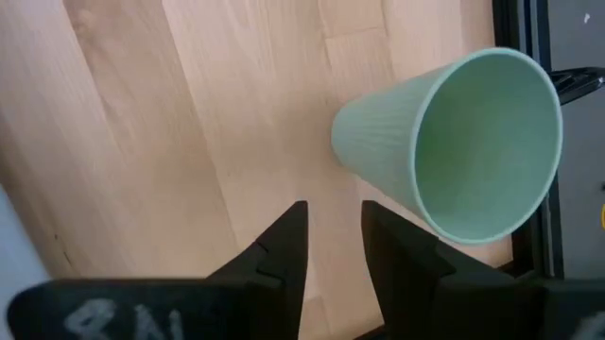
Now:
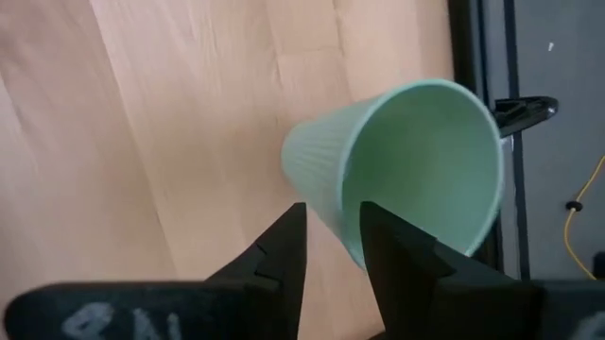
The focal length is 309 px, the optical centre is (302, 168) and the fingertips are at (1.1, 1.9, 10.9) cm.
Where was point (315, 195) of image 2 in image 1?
[381, 175]
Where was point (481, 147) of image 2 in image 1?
[543, 122]
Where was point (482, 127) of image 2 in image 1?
[545, 99]
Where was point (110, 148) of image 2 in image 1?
[179, 133]
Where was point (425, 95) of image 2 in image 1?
[490, 66]
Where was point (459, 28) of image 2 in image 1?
[501, 1]
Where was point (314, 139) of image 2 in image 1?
[372, 114]
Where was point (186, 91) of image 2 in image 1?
[244, 75]
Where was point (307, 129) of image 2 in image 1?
[363, 107]
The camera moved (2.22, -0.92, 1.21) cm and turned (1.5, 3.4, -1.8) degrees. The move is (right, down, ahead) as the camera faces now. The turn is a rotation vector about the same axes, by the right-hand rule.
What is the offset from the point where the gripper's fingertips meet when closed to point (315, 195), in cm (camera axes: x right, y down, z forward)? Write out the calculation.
Same point in image 1: (381, 175)
Lens distortion: small
Without the rotation = (381, 175) rotated by (-1.5, -3.4, 1.8) degrees = (361, 185)
Disparity in x = 361 − 315 = 46 px
Pixels from centre = 361 − 302 = 59 px
Depth = (focal length × move right − pixels from centre × move ahead) ÷ disparity = (309 × 2.22 − 59 × 1.21) ÷ 46 = (685.98 − 71.39) ÷ 46 = 614.59 ÷ 46 = 13.4 cm
Right of the camera = (x − centre x) × depth ÷ focal length = (315 − 302) × 13.4 ÷ 309 = 0.6 cm
Down from the camera = (y − centre y) × depth ÷ focal length = (195 − 168) × 13.4 ÷ 309 = 1.2 cm
Offset = (right, down, depth) − fingertips = (0.6, 1.2, 13.4) − (1.1, 1.9, 10.9) = (-0.5, -0.7, 2.5) cm
Would closing now pinch that exact spot? no
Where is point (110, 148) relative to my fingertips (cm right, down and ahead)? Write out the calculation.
Same point in image 1: (179, 133)
Lens distortion: small
Without the rotation = (179, 133) rotated by (-1.5, -3.4, 1.8) degrees = (159, 136)
Disparity in x = 159 − 110 = 49 px
Pixels from centre = 159 − 302 = -143 px
Depth = (focal length × move right − pixels from centre × move ahead) ÷ disparity = (309 × 2.22 − (-143) × 1.21) ÷ 49 = (685.98 − (-173.03)) ÷ 49 = 859.01 ÷ 49 = 17.5 cm
Right of the camera = (x − centre x) × depth ÷ focal length = (110 − 302) × 17.5 ÷ 309 = -10.9 cm
Down from the camera = (y − centre y) × depth ÷ focal length = (148 − 168) × 17.5 ÷ 309 = -1.1 cm
Offset = (right, down, depth) − fingertips = (-10.9, -1.1, 17.5) − (1.1, 1.9, 10.9) = (-12.0, -3.0, 6.6) cm
Would closing now pinch that exact spot? no
